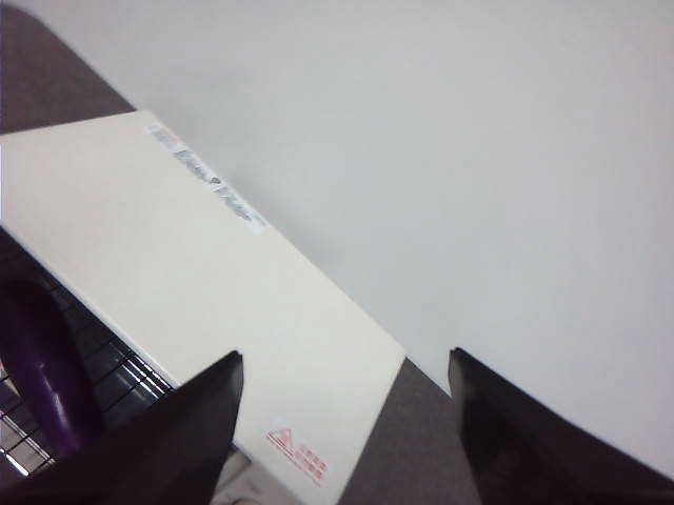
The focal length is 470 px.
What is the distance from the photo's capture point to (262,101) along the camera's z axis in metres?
0.723

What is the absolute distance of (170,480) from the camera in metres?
0.082

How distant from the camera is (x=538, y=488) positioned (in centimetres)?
7.6

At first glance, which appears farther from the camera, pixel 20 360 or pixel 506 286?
pixel 506 286

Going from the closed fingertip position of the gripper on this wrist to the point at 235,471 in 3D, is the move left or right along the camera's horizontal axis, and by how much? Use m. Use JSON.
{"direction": "left", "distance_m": 0.075}

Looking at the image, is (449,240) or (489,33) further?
(449,240)

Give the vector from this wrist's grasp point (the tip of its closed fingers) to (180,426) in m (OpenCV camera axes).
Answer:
(-0.030, 0.001, -0.039)

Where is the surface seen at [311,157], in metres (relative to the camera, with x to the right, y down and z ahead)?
(-0.053, -0.144, 0.729)

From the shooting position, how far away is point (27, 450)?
407mm

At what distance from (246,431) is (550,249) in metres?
0.501

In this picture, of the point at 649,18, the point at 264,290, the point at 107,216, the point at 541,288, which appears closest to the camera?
the point at 107,216

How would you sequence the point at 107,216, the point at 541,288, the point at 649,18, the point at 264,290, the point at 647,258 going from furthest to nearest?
the point at 541,288, the point at 647,258, the point at 649,18, the point at 264,290, the point at 107,216

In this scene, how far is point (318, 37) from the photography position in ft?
2.153

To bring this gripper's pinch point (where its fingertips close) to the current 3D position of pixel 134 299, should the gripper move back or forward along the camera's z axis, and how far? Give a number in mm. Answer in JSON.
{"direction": "forward", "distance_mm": 206}

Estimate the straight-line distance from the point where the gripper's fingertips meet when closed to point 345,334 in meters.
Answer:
0.320

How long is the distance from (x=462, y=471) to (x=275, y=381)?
488 mm

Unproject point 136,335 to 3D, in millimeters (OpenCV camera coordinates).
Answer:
(-137, 55, 313)

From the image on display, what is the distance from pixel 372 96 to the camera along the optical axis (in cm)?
66.0

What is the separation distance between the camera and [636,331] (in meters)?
0.657

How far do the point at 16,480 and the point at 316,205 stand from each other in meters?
0.506

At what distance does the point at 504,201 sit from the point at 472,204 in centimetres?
4.4

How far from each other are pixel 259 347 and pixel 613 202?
1.596 feet

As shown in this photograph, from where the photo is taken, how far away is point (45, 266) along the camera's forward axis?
0.310m

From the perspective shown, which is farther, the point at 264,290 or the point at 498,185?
the point at 498,185

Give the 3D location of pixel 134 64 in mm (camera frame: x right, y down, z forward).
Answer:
(-343, -303, 775)

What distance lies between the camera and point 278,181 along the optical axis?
0.767 meters

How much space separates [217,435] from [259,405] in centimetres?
24.3
